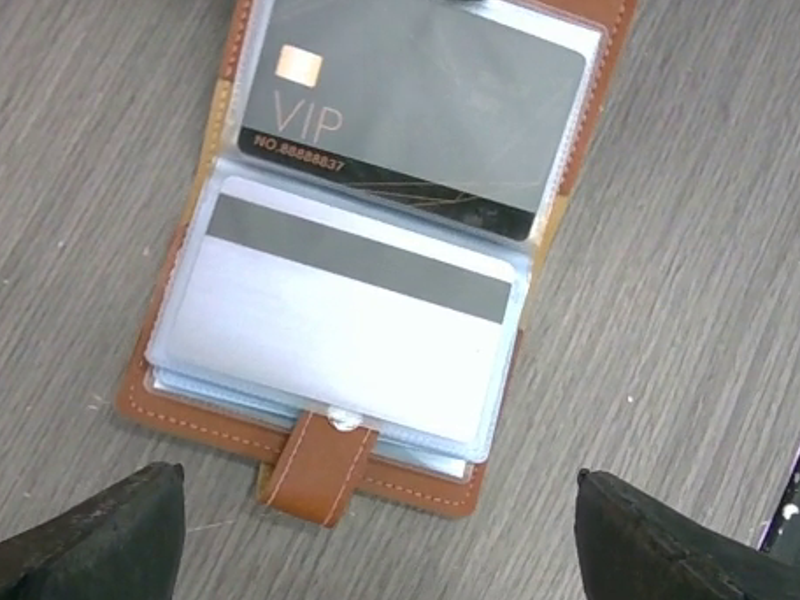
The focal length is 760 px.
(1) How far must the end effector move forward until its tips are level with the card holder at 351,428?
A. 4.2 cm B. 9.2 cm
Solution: A.
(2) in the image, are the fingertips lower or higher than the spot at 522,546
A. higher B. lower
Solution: A.
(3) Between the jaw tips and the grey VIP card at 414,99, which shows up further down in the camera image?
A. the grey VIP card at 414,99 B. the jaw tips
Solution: B.
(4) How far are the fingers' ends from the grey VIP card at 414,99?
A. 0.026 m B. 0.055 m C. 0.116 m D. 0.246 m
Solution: C.
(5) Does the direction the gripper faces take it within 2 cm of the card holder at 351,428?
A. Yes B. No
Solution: B.
